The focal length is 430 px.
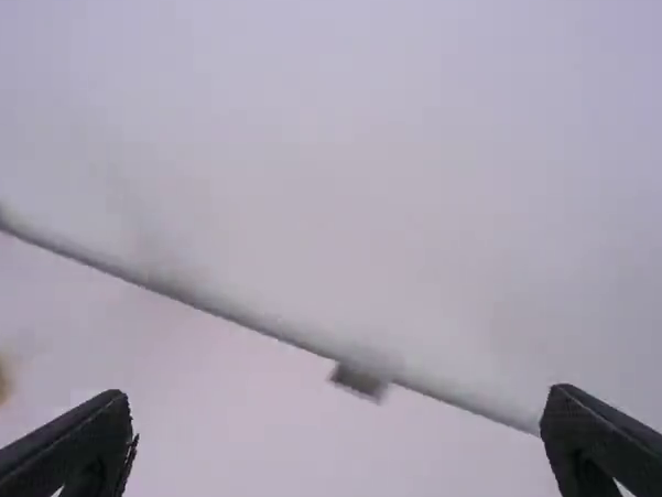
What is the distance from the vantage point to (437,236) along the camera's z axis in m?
0.37

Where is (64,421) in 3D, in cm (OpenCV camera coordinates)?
(-4.7, 3.1, 7.6)

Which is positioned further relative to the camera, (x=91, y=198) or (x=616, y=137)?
(x=91, y=198)

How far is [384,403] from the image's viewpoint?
0.46 metres

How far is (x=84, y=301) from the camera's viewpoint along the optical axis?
0.63m

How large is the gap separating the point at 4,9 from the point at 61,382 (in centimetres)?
43.0

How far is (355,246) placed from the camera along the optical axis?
1.398 feet

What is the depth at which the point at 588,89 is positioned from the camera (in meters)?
0.26

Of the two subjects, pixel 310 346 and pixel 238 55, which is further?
pixel 310 346

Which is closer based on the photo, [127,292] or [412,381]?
[412,381]

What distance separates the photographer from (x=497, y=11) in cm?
25.6

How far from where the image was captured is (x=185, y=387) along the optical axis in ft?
1.64

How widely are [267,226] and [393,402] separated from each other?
236 millimetres

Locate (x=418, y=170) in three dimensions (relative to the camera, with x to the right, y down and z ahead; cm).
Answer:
(6.9, -6.2, 34.3)

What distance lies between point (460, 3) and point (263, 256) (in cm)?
33.4

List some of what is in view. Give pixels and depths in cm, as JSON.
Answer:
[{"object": "back wall", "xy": [346, 204], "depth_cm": 40.2}]

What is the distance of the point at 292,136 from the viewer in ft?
1.27

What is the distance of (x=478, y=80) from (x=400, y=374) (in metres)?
0.34
